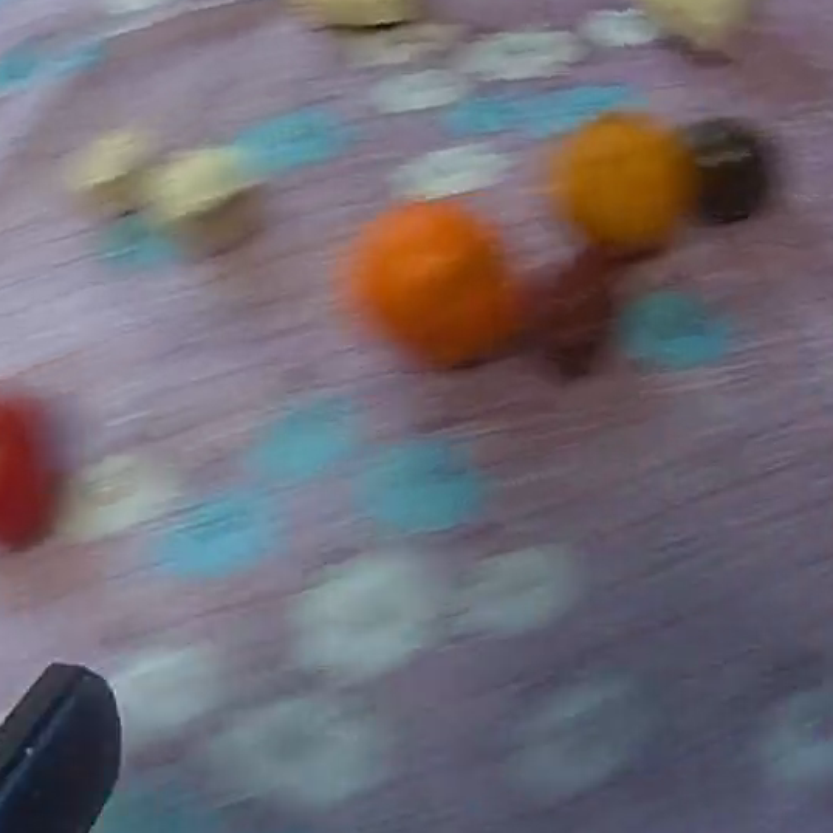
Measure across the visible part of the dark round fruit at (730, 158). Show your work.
Real size ≈ 2.4 cm
Opposite edges: (723, 119), (741, 220)
Size in the image = √((741 − 723)² + (220 − 119)²) = 103 px
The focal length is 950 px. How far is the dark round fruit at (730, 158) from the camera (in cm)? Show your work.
Distance from the camera = focal length × real size ÷ size in the image = 950 × 2.4 ÷ 103 = 22.1 cm
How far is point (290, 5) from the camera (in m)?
0.28
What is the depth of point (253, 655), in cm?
16.6
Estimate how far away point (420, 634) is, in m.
0.17
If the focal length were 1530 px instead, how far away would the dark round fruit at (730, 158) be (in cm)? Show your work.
Distance from the camera = focal length × real size ÷ size in the image = 1530 × 2.4 ÷ 103 = 35.7 cm
